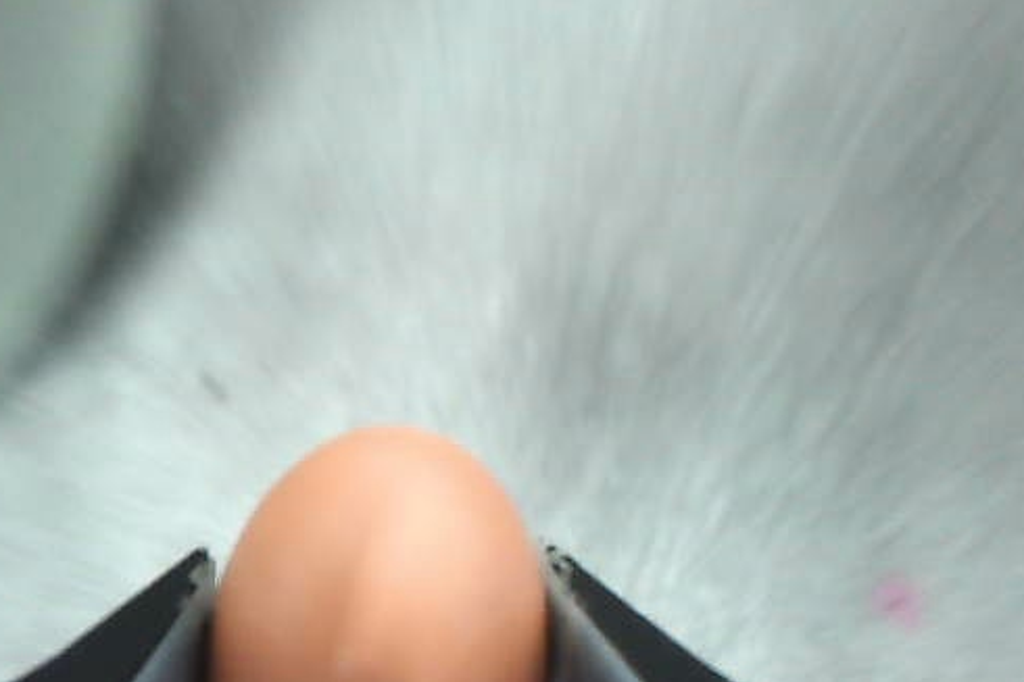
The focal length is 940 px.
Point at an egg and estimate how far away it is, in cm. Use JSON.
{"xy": [378, 632], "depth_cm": 10.2}
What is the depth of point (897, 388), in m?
0.204
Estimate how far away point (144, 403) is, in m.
0.226
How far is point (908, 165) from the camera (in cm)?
20.5
